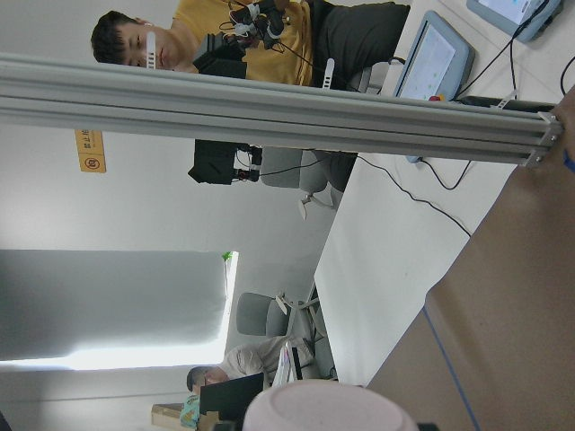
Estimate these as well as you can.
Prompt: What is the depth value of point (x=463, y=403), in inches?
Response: 27.3 in

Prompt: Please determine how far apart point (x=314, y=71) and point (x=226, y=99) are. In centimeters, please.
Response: 116.4 cm

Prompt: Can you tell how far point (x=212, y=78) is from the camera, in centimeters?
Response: 42.4 cm

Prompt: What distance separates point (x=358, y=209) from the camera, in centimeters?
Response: 138.3 cm

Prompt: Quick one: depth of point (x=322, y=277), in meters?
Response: 1.718 m

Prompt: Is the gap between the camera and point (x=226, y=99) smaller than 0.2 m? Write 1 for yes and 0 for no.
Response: 0

